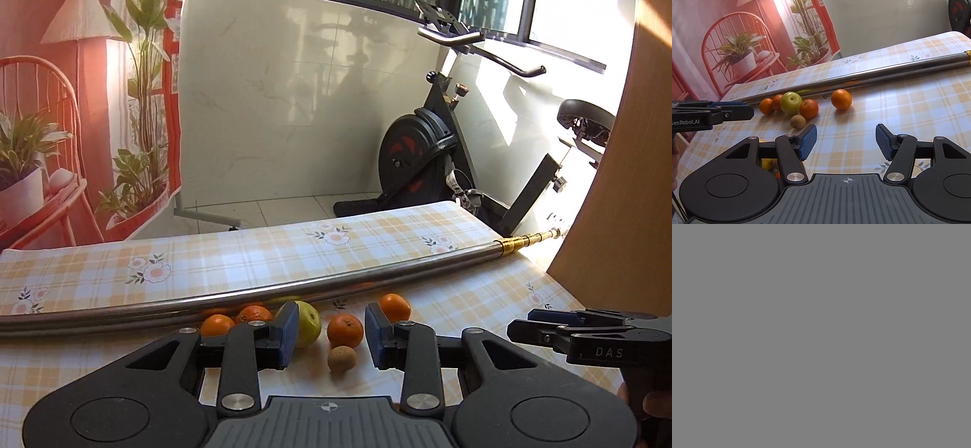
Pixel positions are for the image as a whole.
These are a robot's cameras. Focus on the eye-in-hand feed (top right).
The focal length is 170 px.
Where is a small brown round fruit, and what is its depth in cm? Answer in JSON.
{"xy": [797, 121], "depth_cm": 29.6}
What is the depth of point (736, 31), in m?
0.702
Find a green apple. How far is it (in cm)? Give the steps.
Pixel: (790, 102)
Edges: (787, 114), (793, 91)
Span in pixels = sqrt((793 - 787)^2 + (114 - 91)^2) = 24 px
Physical span ≈ 4.8 cm
Distance = focal length * physical span / span in pixels = 170 * 4.8 / 24 = 34.0 cm
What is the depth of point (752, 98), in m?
0.418
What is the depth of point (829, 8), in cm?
127.7
